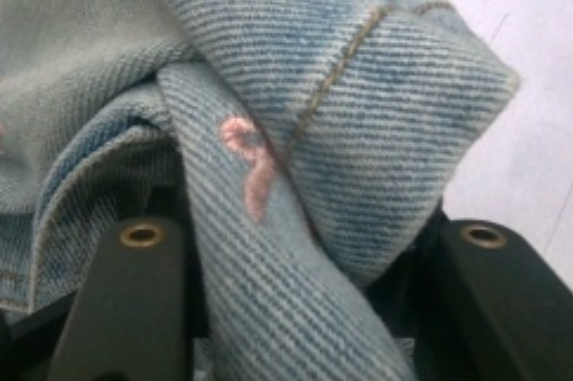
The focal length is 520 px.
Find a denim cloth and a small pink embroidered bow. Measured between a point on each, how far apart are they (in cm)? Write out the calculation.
Denim cloth: pixel (249, 62), depth ≈ 7.9 cm
Small pink embroidered bow: pixel (237, 131), depth ≈ 8.0 cm
Difference in the image plane ≈ 1.1 cm
Depth difference = 8.0 − 7.9 = 0.1 cm
Straight-line distance = √(difference in the image plane² + depth difference²) = √(1.1² + 0.1²) = 1.1 cm
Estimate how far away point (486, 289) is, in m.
0.068
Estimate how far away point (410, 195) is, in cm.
7.6
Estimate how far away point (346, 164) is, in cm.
7.7
